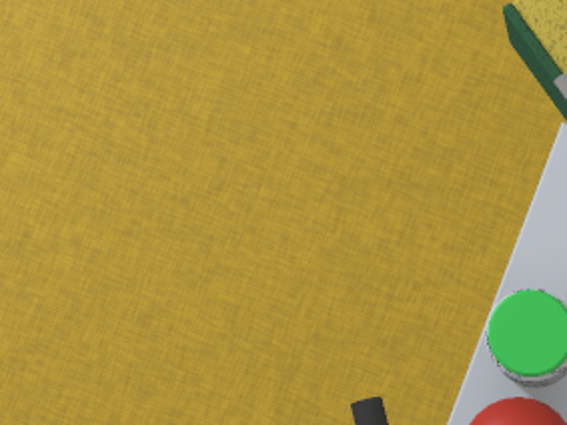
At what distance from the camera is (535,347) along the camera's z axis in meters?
1.646

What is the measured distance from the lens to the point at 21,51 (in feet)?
8.163

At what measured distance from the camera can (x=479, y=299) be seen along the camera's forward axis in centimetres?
240.5

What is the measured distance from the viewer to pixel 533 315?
164.9 centimetres
